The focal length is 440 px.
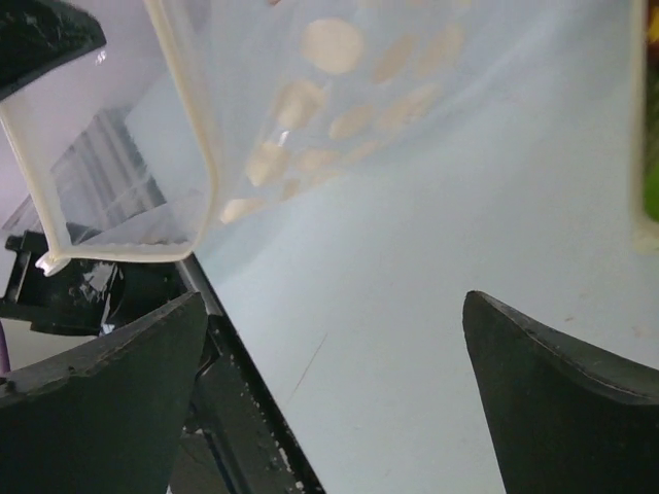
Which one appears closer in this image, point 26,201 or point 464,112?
point 464,112

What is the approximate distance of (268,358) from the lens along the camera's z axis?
0.391m

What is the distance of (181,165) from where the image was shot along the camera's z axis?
507 mm

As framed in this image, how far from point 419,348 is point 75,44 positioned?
279 millimetres

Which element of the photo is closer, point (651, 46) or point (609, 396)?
point (609, 396)

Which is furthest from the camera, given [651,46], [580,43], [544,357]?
[580,43]

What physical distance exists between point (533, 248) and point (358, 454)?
0.199 metres

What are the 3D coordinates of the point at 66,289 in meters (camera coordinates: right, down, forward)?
(-0.205, 0.033, 0.345)

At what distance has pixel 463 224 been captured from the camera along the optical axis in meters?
0.339

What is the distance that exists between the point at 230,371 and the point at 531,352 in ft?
1.138

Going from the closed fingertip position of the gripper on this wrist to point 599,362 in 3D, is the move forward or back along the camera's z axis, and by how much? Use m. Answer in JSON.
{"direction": "back", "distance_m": 0.065}

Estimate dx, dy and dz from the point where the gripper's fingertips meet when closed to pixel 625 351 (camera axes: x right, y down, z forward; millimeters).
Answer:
(183, 47, 121)

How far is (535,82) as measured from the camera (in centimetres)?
34.1

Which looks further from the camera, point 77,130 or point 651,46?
point 77,130

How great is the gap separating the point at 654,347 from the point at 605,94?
0.179m

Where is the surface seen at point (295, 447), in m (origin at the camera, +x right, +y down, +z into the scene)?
(-0.029, 0.166, 0.366)

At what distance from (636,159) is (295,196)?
276 millimetres

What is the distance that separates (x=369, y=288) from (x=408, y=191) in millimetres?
86

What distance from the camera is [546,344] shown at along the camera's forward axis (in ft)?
0.311

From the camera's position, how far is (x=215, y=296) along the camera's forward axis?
450 millimetres

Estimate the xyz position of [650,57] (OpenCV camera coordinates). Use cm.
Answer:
(20.0, -11.8, 27.1)

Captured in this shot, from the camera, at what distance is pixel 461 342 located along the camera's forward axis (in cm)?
31.7

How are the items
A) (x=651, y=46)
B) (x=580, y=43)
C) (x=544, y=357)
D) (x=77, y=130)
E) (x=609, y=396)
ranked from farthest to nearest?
(x=77, y=130) → (x=580, y=43) → (x=651, y=46) → (x=544, y=357) → (x=609, y=396)

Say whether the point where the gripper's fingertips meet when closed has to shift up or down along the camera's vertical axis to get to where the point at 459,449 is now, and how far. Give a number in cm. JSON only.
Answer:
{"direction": "down", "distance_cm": 12.1}

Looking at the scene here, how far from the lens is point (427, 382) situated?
322 mm

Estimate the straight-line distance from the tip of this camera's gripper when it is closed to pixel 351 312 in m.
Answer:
0.219

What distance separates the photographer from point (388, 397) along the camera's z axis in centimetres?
33.3
